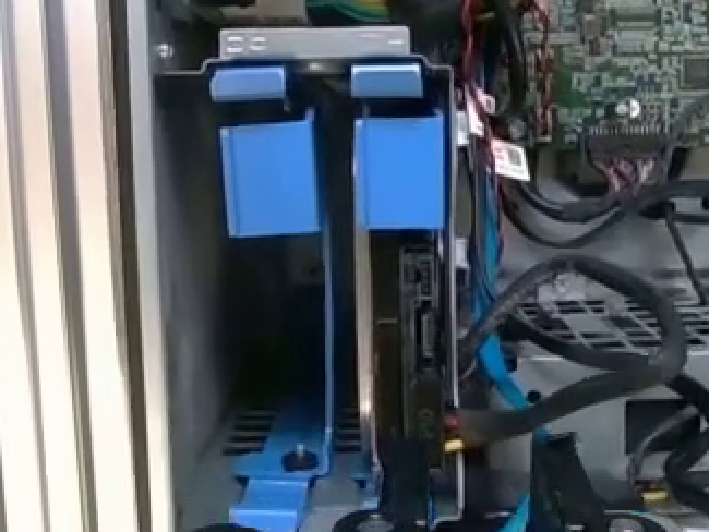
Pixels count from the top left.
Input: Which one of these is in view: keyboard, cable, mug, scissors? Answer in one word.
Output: Cable
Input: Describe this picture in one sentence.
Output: It shows the inside of an open computer case, with two blue drive holders in a bay, a drive in the right one, and wiring and a green circuit board to the right.
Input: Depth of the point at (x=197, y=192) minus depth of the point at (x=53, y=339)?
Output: About -13.3 centimetres.
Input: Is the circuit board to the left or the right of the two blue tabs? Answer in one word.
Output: Right
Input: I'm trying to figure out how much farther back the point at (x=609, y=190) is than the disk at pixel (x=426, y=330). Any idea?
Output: About 11.5 centimetres.
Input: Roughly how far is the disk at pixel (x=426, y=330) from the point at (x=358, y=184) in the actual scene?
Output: About 4.0 centimetres.
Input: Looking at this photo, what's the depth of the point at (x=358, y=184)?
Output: About 20.1 centimetres.
